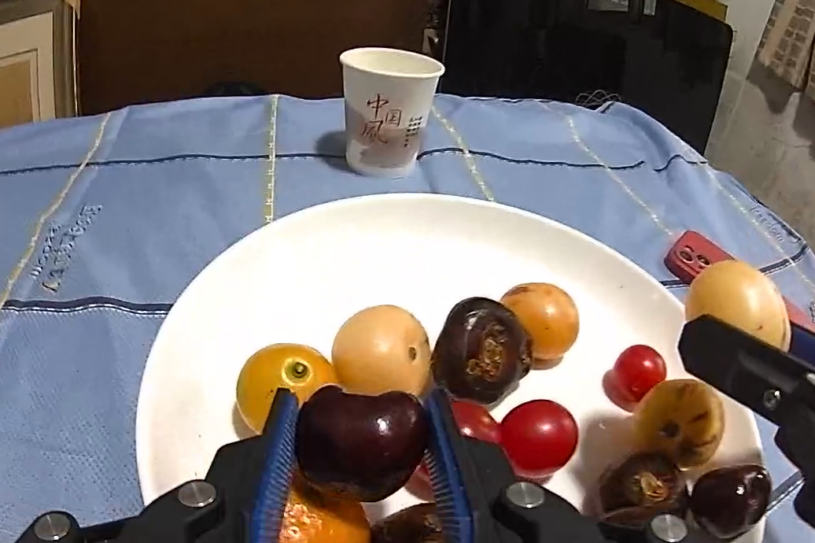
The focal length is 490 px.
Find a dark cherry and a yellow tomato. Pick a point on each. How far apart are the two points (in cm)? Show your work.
Dark cherry: pixel (726, 500), depth ≈ 11.9 cm
Yellow tomato: pixel (297, 368), depth ≈ 15.7 cm
Gap across the image ≈ 15.4 cm
Depth gap = 15.7 − 11.9 = 3.8 cm
Total distance = √(gap across the image² + depth gap²) = √(15.4² + 3.8²) = 15.9 cm
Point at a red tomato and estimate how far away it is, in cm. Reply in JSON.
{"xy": [538, 432], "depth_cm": 15.6}
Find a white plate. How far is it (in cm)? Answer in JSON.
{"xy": [415, 251], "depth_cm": 25.3}
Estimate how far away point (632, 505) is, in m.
0.139
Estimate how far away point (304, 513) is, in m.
0.116
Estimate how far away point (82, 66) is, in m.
0.904
